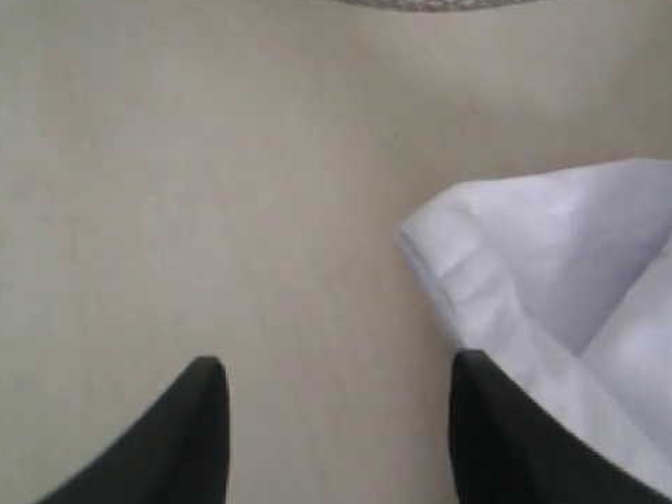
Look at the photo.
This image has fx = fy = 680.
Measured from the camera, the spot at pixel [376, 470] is 6.3 in away.
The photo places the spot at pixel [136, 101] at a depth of 7.5 in.
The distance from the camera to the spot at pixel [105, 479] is 3.2 in.
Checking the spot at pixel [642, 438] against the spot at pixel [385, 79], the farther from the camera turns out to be the spot at pixel [385, 79].
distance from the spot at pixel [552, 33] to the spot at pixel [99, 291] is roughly 6.0 in
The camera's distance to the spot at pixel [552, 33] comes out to 8.2 in.
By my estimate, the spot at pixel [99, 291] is 6.7 in from the camera.
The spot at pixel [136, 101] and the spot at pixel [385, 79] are 2.8 in apart.
